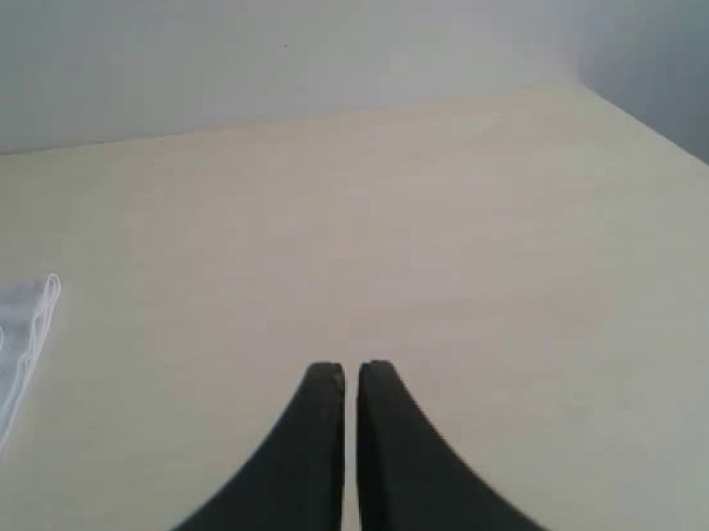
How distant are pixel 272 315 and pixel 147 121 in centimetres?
32.6

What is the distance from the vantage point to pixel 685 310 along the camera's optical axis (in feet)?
1.294

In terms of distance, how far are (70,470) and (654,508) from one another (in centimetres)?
27.7

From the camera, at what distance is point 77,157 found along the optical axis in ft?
2.017

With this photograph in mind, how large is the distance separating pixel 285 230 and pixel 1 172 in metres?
0.305

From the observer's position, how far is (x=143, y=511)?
0.302 m

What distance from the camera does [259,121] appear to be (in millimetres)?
660

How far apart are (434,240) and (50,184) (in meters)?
0.357

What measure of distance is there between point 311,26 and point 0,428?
0.439m

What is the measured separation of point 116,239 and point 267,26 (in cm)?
25.4

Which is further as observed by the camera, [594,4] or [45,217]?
[594,4]

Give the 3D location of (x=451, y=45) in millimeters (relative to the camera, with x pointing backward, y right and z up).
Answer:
(-650, 101, 230)

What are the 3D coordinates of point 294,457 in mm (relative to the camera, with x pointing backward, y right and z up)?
(-84, -8, -25)

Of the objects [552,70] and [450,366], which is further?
[552,70]

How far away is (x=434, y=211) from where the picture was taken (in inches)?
19.93

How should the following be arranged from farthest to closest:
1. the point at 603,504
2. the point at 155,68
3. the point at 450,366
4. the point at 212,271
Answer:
the point at 155,68
the point at 212,271
the point at 450,366
the point at 603,504

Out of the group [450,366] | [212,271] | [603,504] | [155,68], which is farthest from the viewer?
[155,68]

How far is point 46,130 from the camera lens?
0.617m

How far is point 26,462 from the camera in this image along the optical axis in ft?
1.070

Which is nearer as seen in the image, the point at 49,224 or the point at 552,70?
the point at 49,224

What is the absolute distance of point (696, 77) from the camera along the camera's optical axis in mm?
749

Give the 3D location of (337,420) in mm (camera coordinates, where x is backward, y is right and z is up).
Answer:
(-96, -3, -23)

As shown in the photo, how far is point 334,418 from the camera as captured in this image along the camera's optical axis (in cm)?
9.5
